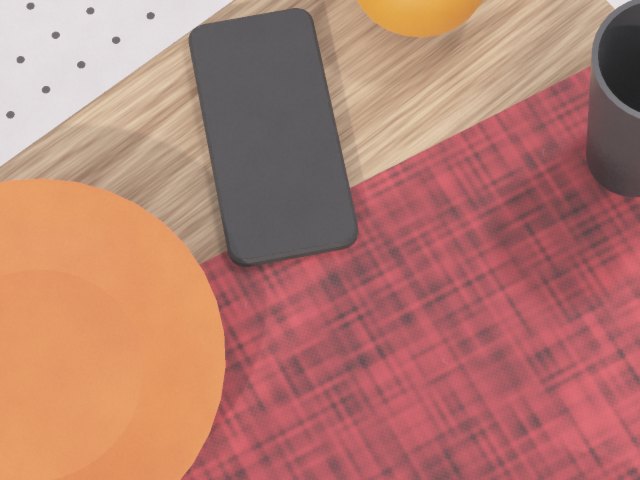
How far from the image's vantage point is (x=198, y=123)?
0.978 meters

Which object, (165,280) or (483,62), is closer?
(165,280)

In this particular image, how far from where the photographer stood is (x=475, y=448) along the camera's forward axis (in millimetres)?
906

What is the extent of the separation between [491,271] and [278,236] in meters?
0.112

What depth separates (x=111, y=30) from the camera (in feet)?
6.220

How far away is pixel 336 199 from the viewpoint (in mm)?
950

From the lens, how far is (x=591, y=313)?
93.2cm

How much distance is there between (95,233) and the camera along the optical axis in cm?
93.9

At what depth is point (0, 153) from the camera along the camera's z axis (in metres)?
1.844

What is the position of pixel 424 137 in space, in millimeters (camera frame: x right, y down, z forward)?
(56, -55, 973)

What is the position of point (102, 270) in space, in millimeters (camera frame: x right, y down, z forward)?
(-113, 16, 938)

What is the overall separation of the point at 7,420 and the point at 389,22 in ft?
0.943

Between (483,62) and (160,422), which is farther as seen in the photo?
(483,62)

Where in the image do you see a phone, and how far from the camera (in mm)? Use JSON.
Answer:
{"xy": [272, 138], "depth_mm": 964}

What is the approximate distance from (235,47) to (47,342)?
192 mm

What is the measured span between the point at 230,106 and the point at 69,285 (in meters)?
0.130

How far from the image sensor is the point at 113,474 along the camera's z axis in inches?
35.23
